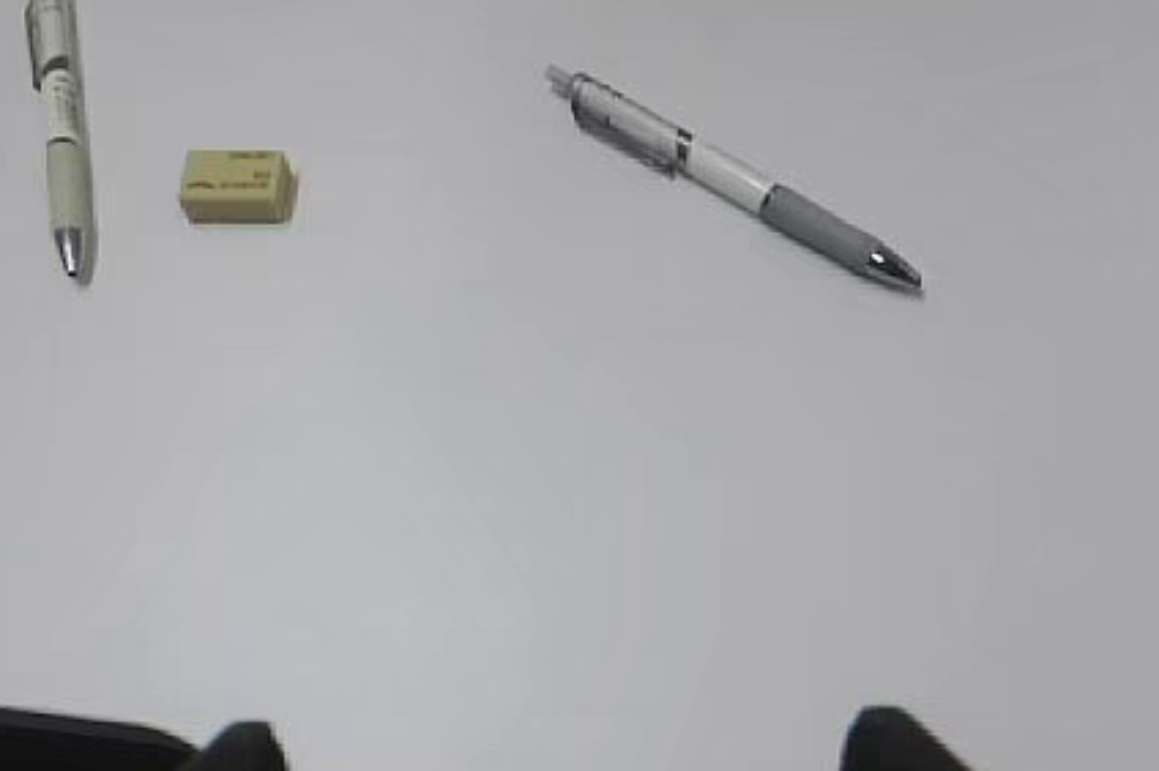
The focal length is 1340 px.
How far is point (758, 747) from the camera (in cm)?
34.2
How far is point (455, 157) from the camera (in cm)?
44.3
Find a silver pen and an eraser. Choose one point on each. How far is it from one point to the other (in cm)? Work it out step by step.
Silver pen: at (608, 113), depth ≈ 43.7 cm
Eraser: at (230, 187), depth ≈ 43.0 cm
Offset across the image ≈ 12.3 cm
Depth offset = 43.7 - 43.0 = 0.7 cm
Straight-line distance = √(offset across the image² + depth offset²) = √(12.3² + 0.7²) = 12.3 cm
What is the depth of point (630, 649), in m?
0.36
